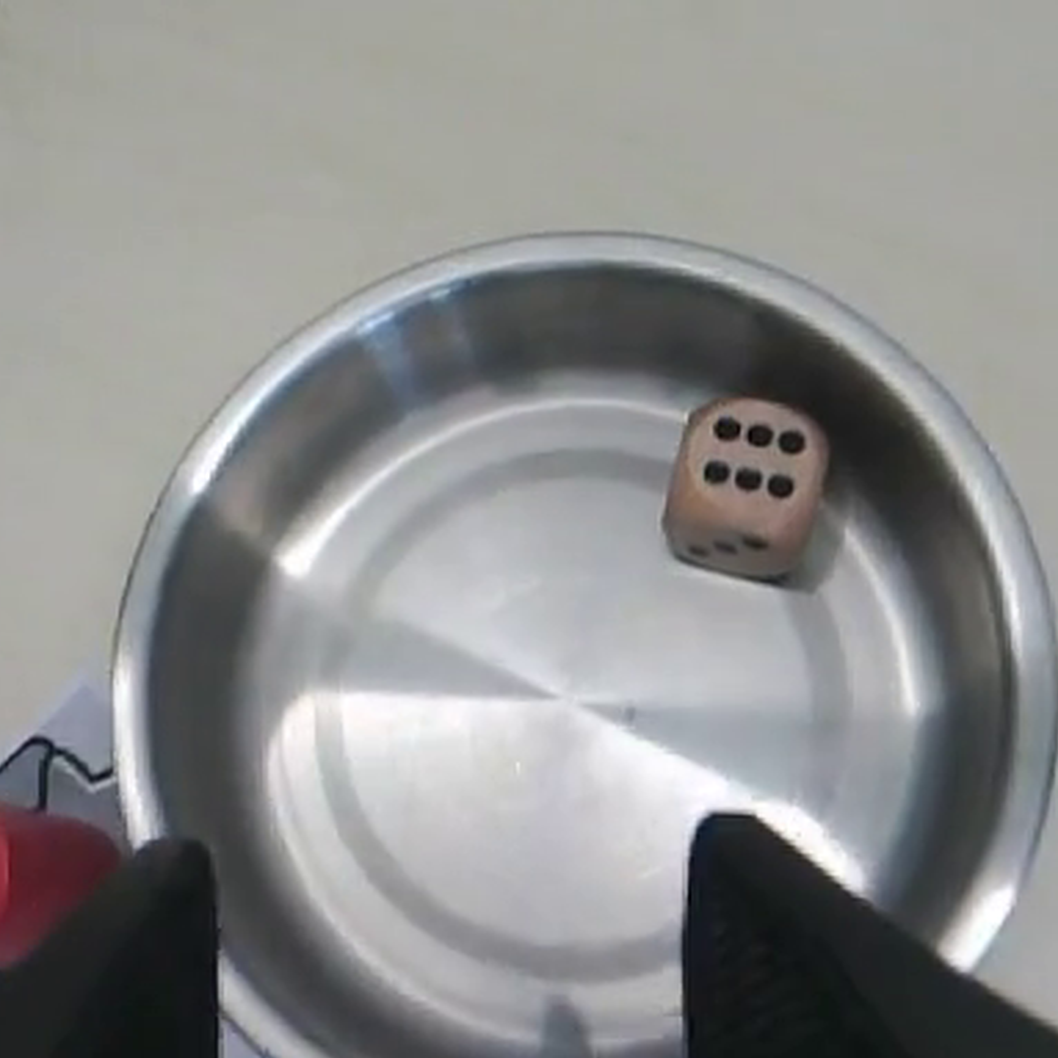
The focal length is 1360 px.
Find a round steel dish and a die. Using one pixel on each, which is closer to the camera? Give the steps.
Round steel dish: at (437, 697), depth ≈ 30.4 cm
Die: at (749, 468), depth ≈ 27.2 cm
Comparison: 27.2 < 30.4
Answer: die
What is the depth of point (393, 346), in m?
0.290
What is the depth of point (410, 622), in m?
0.309
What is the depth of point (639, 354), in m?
0.297
